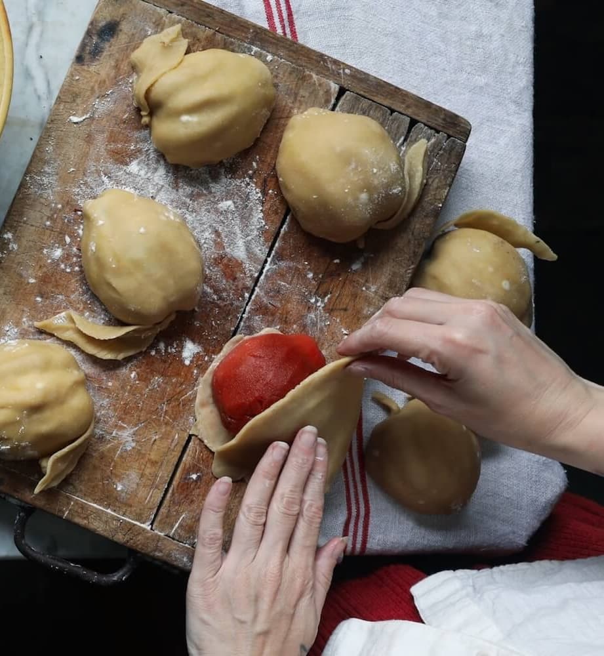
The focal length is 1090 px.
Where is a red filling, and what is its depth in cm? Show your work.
Location: (261, 374)
Endpoints: (217, 406), (313, 339)
Apparent size = sqrt((313 - 217)^2 + (406 - 339)^2) = 117 px
Real size: about 7.6 cm
Depth = focal length * real size / apparent size = 1090 * 7.6 / 117 = 70.8 cm
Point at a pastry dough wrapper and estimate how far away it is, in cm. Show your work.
Location: (283, 418)
Endpoints: (194, 433), (361, 401)
Apparent size = sqrt((361 - 194)^2 + (433 - 401)^2) = 170 px
Real size: about 11.1 cm
Depth = focal length * real size / apparent size = 1090 * 11.1 / 170 = 71.2 cm
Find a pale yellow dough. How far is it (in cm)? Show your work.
Location: (132, 274)
Endpoints: (103, 358), (157, 202)
Apparent size = sqrt((157 - 103)^2 + (358 - 202)^2) = 165 px
Real size: about 10.6 cm
Depth = focal length * real size / apparent size = 1090 * 10.6 / 165 = 70.0 cm
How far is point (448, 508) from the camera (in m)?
0.779
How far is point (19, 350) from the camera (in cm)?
69.0
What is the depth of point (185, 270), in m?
0.702
